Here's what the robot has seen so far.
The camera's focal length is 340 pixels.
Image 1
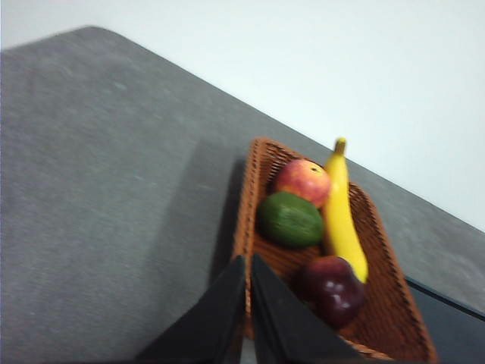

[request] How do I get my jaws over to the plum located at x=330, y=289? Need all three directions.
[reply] Right by 6.9 cm, down by 11.7 cm and forward by 13.8 cm
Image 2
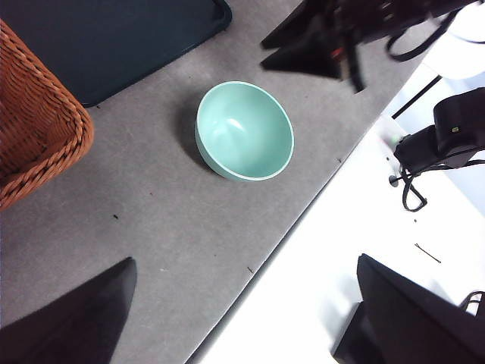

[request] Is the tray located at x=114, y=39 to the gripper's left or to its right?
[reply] Left
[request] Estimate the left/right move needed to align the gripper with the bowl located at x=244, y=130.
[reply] Left by 0.6 cm
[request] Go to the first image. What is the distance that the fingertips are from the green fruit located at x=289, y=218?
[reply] 24.1 cm
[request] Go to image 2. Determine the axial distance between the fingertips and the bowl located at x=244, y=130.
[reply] 33.7 cm
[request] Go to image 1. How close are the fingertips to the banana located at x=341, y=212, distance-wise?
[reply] 32.9 cm
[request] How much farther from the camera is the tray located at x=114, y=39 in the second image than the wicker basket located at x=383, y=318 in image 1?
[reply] 6.3 cm
